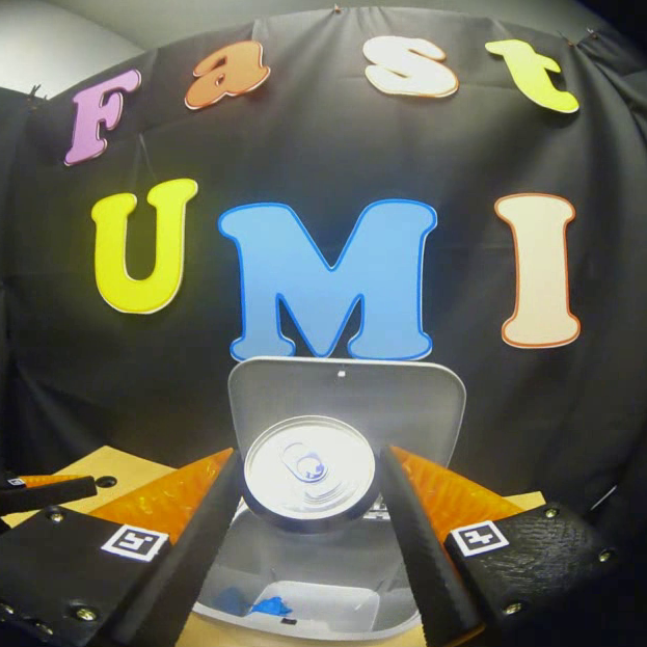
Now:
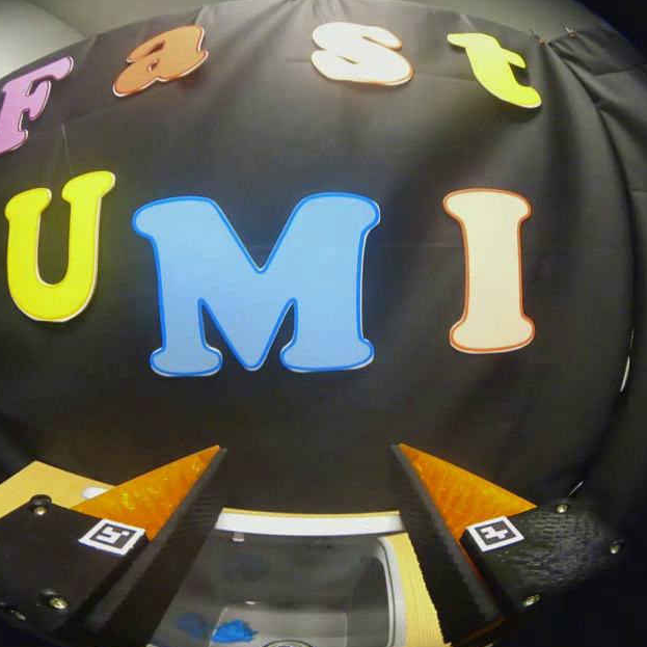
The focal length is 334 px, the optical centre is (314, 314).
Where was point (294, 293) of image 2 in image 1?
[361, 289]
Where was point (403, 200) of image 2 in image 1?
[458, 205]
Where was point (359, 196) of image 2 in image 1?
[418, 202]
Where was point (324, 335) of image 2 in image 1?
[388, 328]
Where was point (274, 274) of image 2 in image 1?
[344, 272]
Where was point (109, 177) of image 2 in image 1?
[192, 184]
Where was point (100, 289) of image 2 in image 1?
[184, 285]
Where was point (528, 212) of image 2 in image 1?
[572, 214]
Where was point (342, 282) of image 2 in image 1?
[405, 280]
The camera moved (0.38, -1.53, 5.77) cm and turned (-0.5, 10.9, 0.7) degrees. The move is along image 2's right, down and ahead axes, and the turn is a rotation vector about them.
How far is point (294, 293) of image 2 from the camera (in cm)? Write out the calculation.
Same point in image 1: (361, 289)
Lens distortion: small
Corrected for the turn = (361, 289) rotated by (0.5, -10.9, -0.7) degrees = (297, 286)
Shift in y = 286 − 293 = -7 px, too small to triangulate
Depth by eye ≈ 45.0 cm
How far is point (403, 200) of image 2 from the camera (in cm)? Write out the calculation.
Same point in image 1: (458, 205)
Lens distortion: too large to triangulate
Depth by eye ≈ 46.2 cm
